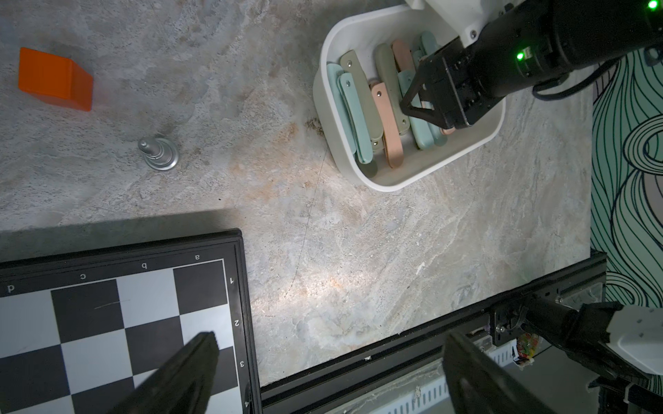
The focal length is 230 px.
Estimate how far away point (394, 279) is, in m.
0.334
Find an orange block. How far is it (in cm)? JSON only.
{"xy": [54, 78], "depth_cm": 17.2}
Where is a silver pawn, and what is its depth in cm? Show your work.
Location: (159, 155)
Edges: (145, 159), (175, 144)
Size in the image = √((175 − 145)² + (159 − 144)²) = 34 px
Actual size ≈ 3.1 cm
Depth = focal length × actual size ÷ size in the image = 230 × 3.1 ÷ 34 = 21.0 cm
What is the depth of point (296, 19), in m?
0.263
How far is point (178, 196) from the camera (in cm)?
23.1
